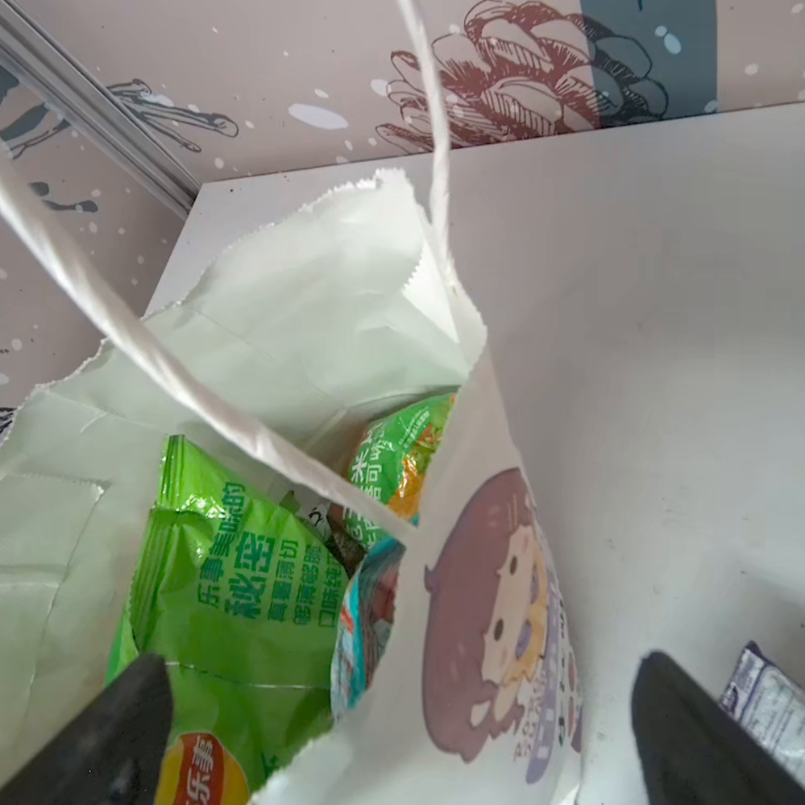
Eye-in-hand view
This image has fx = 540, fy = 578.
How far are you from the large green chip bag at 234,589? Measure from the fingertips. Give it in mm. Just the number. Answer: 150
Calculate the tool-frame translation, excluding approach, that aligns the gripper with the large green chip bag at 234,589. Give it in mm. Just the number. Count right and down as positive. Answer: [-67, 89]
